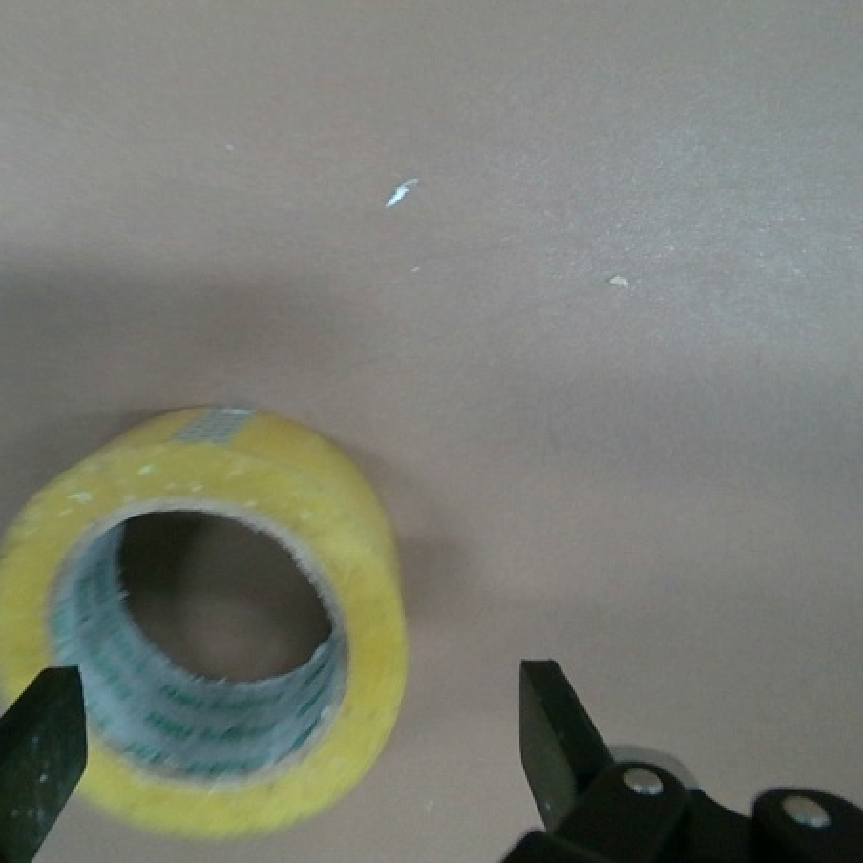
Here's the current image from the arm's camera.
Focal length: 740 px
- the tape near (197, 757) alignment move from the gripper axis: 1.2in left, then 1.5in down
